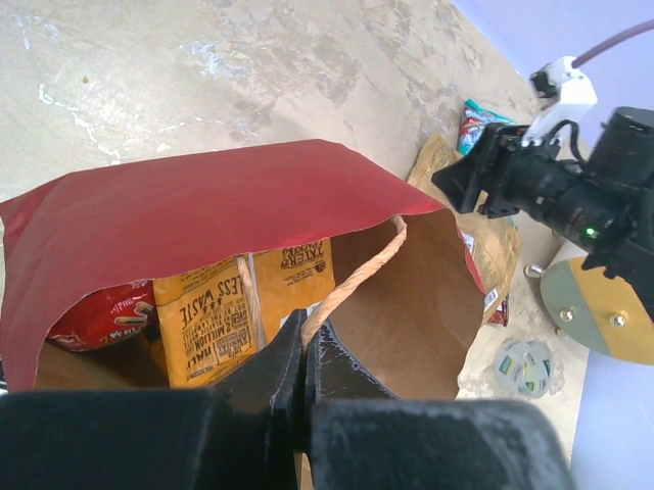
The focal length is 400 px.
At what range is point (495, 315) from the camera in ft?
2.137

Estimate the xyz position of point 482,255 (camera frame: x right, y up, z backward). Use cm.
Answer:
(21.4, -1.0, -56.2)

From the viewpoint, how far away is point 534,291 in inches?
28.88

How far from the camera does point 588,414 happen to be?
813 mm

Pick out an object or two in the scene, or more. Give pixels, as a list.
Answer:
- small clear tape roll [524, 365]

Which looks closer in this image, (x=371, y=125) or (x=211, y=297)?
(x=211, y=297)

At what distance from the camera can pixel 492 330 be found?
26.21 inches

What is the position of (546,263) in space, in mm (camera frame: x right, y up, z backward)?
(409, -29, -753)

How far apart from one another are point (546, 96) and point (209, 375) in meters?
0.384

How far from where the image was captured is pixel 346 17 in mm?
543

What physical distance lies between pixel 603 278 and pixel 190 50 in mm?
645

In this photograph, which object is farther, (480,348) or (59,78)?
(480,348)

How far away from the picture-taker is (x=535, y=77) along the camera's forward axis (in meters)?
0.364

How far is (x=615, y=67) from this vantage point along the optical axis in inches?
27.44

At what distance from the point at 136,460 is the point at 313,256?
0.336 metres

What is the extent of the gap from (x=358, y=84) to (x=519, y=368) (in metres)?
0.509

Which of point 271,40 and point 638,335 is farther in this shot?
point 638,335

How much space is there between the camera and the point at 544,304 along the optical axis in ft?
2.449
